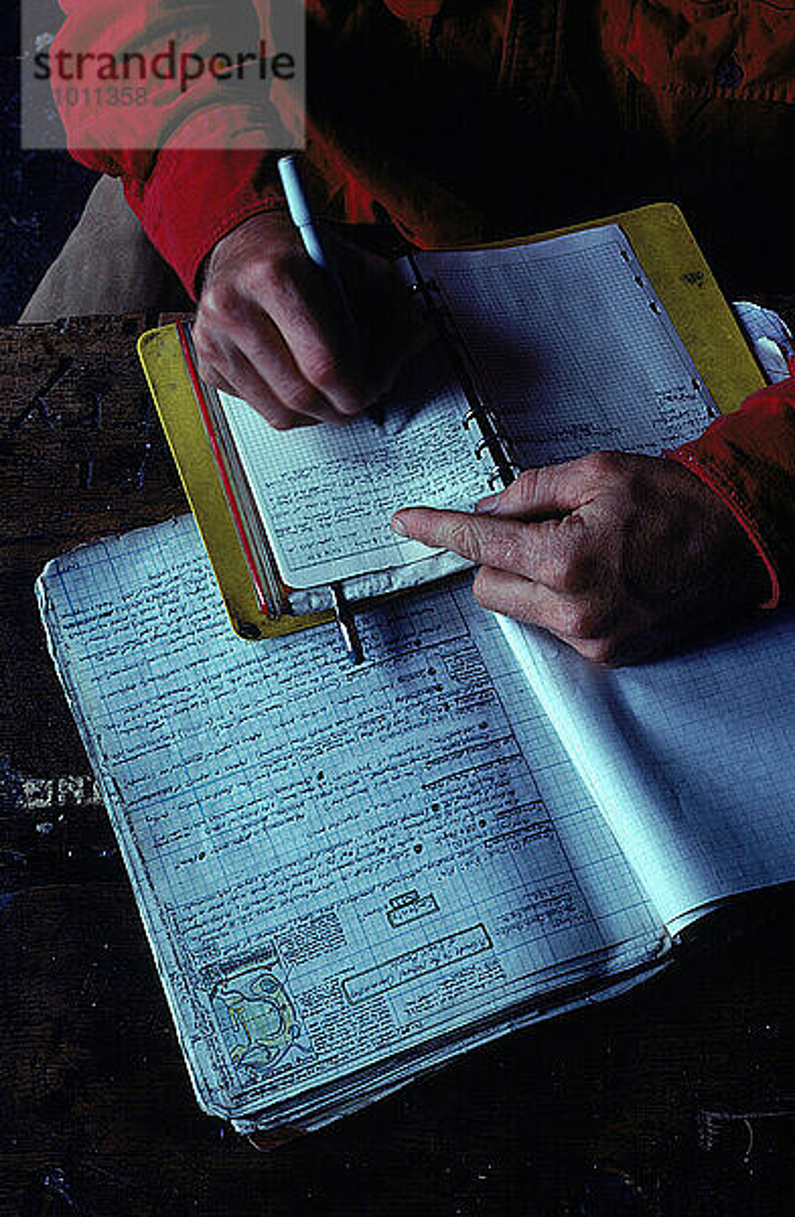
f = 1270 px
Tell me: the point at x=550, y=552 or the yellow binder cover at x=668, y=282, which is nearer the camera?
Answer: the point at x=550, y=552
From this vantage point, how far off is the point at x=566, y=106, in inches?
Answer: 22.7 inches
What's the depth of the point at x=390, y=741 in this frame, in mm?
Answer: 454 millimeters
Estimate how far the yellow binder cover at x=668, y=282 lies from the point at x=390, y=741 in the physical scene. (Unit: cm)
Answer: 22.9 centimeters
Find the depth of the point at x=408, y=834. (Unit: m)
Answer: 0.441 meters
